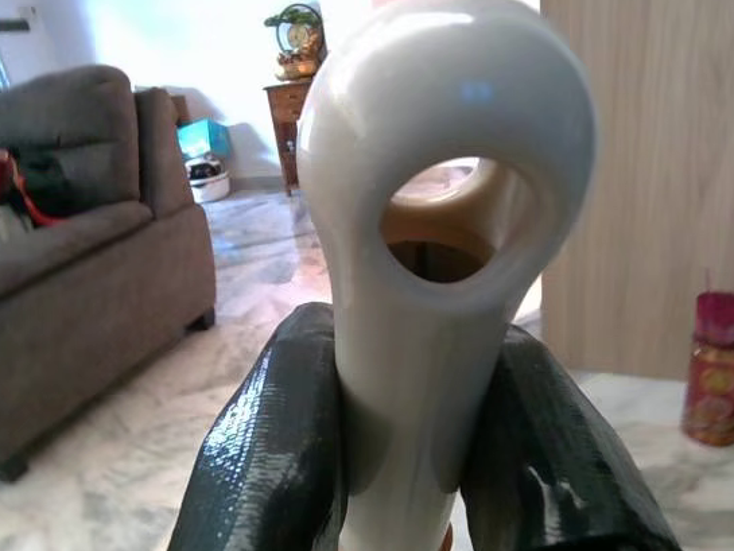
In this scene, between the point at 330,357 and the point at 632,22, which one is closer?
the point at 330,357

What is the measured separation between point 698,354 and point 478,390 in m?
1.167

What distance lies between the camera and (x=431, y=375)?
0.066 m

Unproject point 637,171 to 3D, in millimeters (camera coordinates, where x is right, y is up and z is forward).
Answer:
(545, 210, 1114)

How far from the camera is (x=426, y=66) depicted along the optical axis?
3.25 inches

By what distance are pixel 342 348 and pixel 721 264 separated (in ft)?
4.246

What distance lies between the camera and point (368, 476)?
7.8 cm

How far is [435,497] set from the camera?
8.4 cm

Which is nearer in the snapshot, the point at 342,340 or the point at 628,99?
the point at 342,340

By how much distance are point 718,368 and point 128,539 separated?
1.196 m

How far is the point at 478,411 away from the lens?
75 millimetres

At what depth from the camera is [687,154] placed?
106.5cm

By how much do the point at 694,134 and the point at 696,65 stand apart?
0.123 metres

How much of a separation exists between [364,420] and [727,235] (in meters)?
1.263

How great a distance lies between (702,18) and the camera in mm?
968

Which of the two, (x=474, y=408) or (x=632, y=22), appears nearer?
(x=474, y=408)

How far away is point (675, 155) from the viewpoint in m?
1.075

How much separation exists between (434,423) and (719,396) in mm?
1189

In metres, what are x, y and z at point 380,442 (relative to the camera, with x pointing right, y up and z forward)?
(0.002, -0.022, 0.073)

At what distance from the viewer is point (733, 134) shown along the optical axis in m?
1.023

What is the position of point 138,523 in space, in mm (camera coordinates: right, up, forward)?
(-483, -522, 1134)
